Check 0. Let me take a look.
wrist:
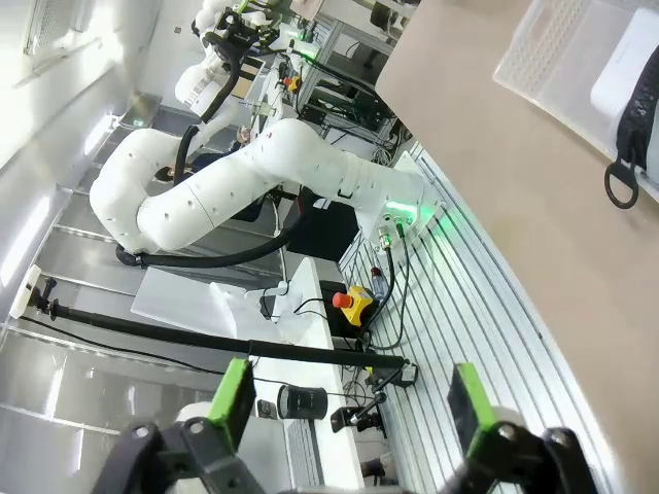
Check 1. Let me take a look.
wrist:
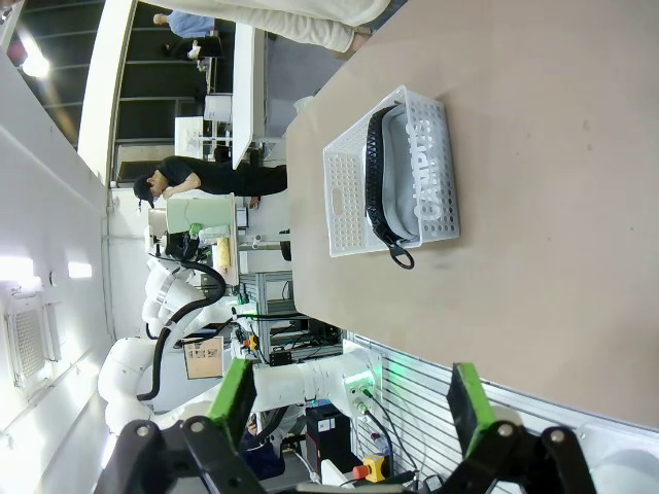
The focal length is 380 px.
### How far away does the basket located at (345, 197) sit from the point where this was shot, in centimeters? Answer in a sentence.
It's 72.9cm away.

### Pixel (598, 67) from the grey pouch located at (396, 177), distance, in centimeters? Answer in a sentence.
I'd say 29.0cm.

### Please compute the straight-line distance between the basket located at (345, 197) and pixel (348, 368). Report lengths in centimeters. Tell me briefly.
Close to 41.6cm.

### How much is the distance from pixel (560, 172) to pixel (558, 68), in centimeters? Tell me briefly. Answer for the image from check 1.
About 10.9cm.

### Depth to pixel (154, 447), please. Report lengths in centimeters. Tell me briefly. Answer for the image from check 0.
8.8cm or so.

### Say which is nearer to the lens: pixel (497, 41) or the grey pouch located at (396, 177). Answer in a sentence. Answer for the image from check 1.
That would be pixel (497, 41).

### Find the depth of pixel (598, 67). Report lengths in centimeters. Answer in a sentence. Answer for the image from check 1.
It's about 24.7cm away.

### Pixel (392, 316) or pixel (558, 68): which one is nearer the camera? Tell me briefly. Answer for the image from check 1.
Pixel (558, 68).

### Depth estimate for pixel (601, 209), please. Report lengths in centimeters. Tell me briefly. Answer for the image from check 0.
About 31.4cm from the camera.

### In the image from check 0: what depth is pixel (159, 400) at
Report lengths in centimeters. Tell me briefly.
About 234.7cm.

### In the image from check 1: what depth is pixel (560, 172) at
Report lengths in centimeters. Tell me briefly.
About 32.1cm.

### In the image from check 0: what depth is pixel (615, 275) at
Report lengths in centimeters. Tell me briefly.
29.1cm, roughly.

